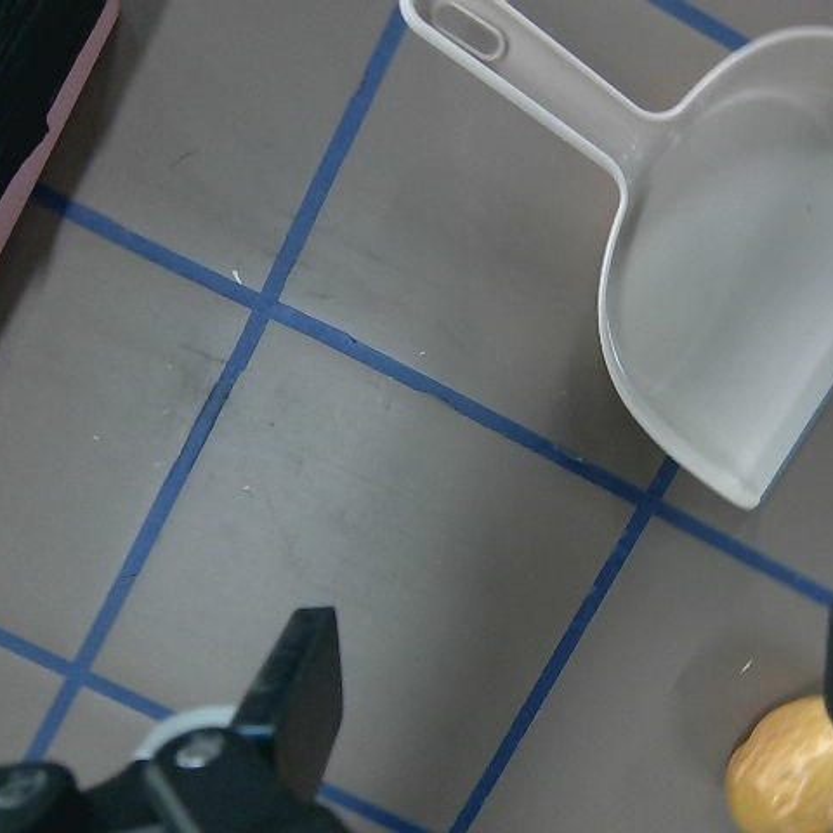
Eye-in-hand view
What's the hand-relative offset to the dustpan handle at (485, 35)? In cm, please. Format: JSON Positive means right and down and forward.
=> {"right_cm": -3.9, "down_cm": -17.7, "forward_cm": 30.3}
